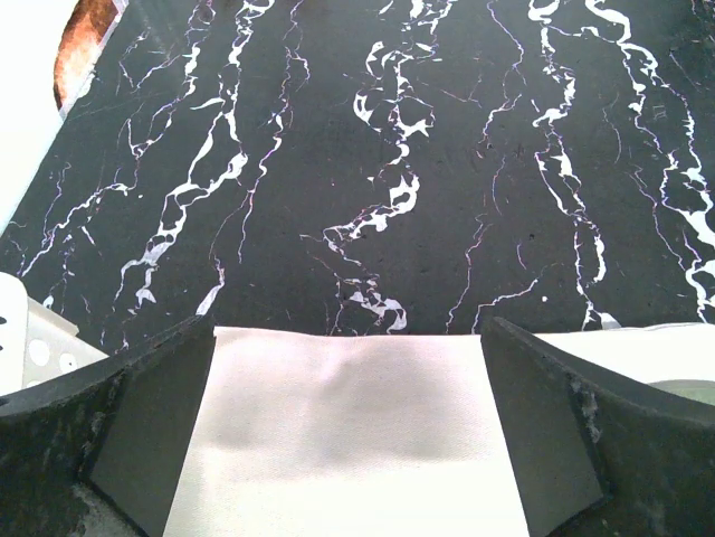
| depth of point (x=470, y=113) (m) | 0.270 |
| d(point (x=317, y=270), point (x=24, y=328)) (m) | 0.129 |
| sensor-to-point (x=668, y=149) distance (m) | 0.242 |
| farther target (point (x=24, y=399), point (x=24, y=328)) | point (x=24, y=328) |
